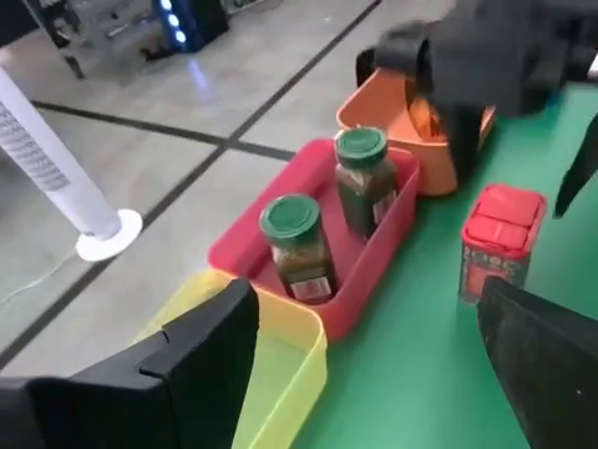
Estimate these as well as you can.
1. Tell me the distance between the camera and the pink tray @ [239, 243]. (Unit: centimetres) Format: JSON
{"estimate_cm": 37.7}
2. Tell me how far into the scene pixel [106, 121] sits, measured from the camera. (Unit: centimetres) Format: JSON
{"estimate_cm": 283.5}
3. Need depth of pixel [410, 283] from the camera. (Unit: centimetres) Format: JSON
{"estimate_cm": 36.0}
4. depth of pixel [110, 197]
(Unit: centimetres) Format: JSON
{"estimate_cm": 216.1}
